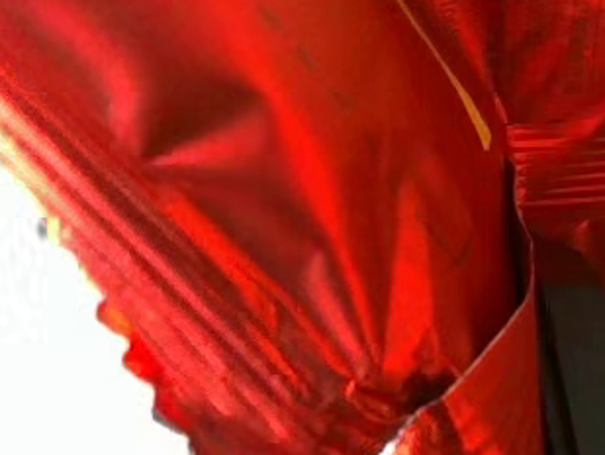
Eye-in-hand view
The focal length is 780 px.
Is the camera closer to the spot at (280, 253) than to the spot at (535, 12)? Reply YES or NO. -> YES.
Tell me the distance between the spot at (280, 253) and the spot at (537, 430). -> Approximately 2.7cm.
In this picture, how far from the camera is the spot at (537, 430)? -> Approximately 6.5cm.
Along the viewing direction, how far away is the spot at (590, 312)? -> Approximately 7.2cm.
What is the depth value of the spot at (421, 10)? -> Approximately 8.2cm.
I'd like to know the distance between the spot at (421, 10) and the spot at (455, 308). -> Approximately 3.5cm.
How far away does the spot at (169, 318) sit from the point where this was shot? -> Approximately 6.4cm.
